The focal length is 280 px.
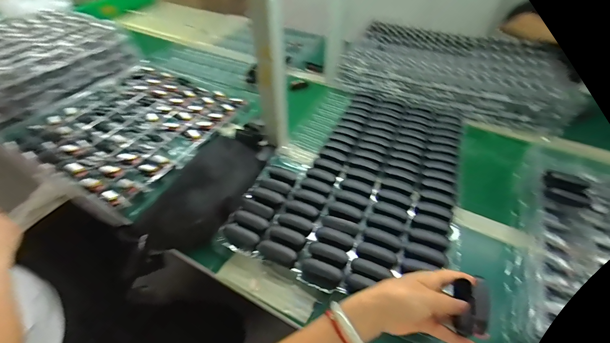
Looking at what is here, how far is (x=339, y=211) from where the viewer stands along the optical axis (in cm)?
52.0

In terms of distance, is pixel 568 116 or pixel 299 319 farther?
pixel 568 116

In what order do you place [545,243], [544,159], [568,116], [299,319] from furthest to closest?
[568,116] → [544,159] → [545,243] → [299,319]

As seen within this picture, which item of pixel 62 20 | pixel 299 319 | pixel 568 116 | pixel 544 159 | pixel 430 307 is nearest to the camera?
pixel 430 307

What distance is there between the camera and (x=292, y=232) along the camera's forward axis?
48.7 centimetres

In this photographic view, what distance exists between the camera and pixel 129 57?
0.924 meters

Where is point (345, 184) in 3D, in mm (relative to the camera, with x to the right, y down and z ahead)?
(81, 27, 563)

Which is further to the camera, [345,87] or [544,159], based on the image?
[345,87]

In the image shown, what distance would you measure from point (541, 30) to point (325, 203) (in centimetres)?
101.3

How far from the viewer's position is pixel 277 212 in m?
0.515

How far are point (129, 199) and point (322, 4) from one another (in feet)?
2.483

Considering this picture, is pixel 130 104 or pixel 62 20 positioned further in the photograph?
pixel 62 20

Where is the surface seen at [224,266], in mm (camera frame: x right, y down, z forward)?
(-137, 162, 477)

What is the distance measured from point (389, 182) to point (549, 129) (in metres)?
0.478

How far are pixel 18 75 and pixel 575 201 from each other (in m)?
1.316

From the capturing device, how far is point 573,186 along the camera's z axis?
20.53 inches

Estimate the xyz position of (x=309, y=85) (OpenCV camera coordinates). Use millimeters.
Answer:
(13, -275, 892)

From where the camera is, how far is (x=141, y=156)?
0.638 metres

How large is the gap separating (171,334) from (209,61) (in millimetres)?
838

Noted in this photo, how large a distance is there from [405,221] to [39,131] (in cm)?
86.5

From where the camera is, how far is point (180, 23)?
1225 mm

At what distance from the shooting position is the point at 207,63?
0.976m

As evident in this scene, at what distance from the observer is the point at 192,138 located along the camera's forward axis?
0.682 meters
